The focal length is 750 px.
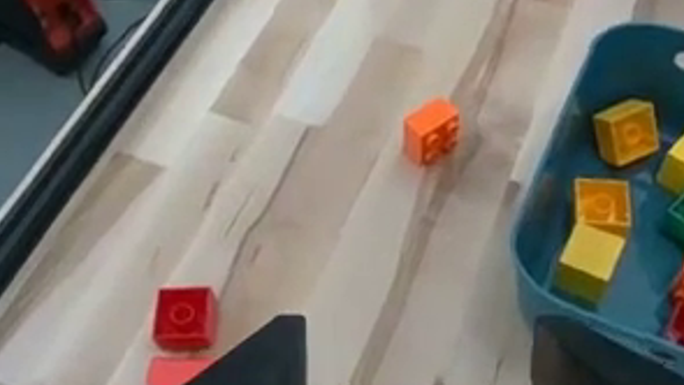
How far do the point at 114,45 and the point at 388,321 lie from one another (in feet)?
5.03

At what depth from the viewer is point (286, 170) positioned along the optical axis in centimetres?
51.6

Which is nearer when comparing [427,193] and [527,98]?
[427,193]

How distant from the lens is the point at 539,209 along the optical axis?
1.418 feet

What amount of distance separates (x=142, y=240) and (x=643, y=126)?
332 mm

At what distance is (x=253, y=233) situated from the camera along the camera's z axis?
489mm

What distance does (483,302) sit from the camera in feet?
1.47

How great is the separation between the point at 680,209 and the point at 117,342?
0.35 meters

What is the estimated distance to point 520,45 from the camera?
1.847 ft

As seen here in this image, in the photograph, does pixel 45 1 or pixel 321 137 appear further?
pixel 45 1

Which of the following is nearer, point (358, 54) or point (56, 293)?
point (56, 293)

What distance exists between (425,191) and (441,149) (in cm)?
3.2

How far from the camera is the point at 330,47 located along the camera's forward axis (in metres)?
0.58

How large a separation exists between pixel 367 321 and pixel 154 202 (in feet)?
0.56

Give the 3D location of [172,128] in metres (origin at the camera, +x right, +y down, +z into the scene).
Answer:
(-0.121, -0.046, 0.544)

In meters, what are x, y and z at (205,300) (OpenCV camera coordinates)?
(-0.081, 0.064, 0.445)

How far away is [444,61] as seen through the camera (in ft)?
1.84

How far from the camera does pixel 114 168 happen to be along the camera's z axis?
0.53 m

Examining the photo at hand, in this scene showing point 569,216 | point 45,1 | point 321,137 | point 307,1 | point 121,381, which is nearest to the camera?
point 121,381

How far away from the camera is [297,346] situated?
0.10 metres

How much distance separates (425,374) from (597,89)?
0.21 metres

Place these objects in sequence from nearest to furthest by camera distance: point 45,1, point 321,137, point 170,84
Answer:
point 321,137, point 170,84, point 45,1

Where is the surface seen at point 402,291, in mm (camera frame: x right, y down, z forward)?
(37, 60, 457)
